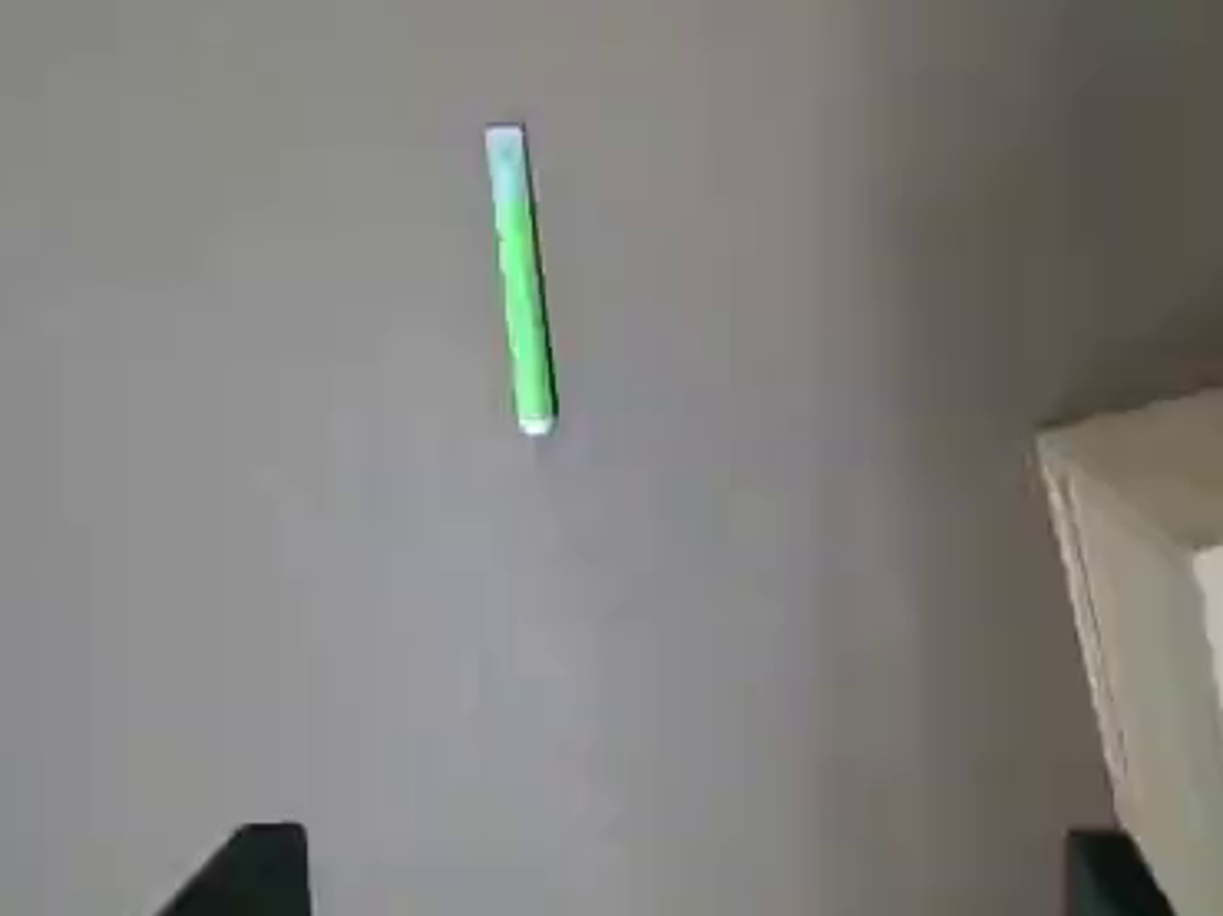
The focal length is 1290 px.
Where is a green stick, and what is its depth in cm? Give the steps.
Position in the image: (520, 276)
Opposite edges: (505, 123), (538, 436)
Apparent span = √((538 - 505)² + (436 - 123)²) = 315 px
True span ≈ 13.7 cm
Depth = focal length × true span / apparent span = 1290 × 13.7 / 315 = 56.1 cm
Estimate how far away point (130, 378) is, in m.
0.569
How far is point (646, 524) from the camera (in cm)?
58.1
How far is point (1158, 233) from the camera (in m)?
0.563
